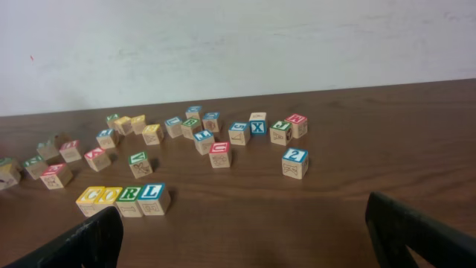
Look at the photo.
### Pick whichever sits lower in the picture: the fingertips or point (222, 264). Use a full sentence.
Point (222, 264) is lower in the picture.

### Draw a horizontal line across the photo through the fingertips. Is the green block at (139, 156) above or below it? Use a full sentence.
In the photo, the green block at (139, 156) is above the fingertips.

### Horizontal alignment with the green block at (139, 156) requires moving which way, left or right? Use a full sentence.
To bring the tool in line with the green block at (139, 156), nudge it left.

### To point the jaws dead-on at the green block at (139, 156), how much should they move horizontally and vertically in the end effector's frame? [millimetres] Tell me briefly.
Go 162 millimetres left and 131 millimetres down.

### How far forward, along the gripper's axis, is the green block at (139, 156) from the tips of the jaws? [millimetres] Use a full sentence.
The remaining forward travel before the fingers are even with the green block at (139, 156) is 275 millimetres.

